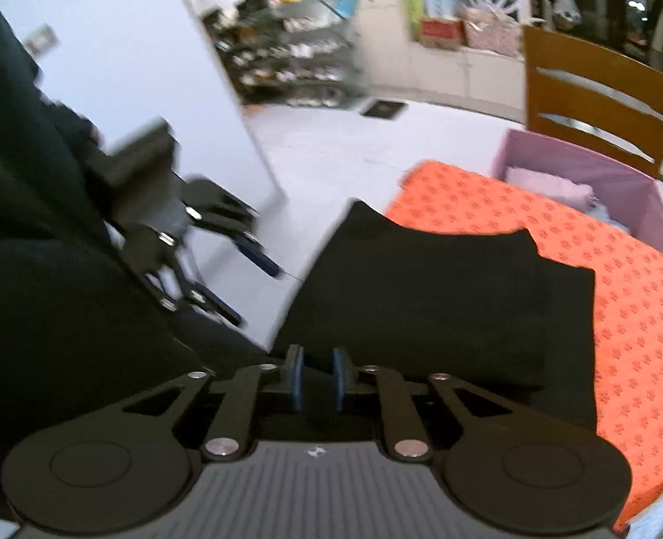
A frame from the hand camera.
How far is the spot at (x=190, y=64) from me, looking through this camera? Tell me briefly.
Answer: The camera is separated from the spot at (x=190, y=64) by 3.4ft.
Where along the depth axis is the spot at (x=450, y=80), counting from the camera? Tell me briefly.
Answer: The spot at (x=450, y=80) sits 5.9ft from the camera.
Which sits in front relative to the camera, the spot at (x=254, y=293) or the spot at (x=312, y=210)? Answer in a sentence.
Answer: The spot at (x=254, y=293) and the spot at (x=312, y=210) differ in depth, and the closer of them is the spot at (x=254, y=293).
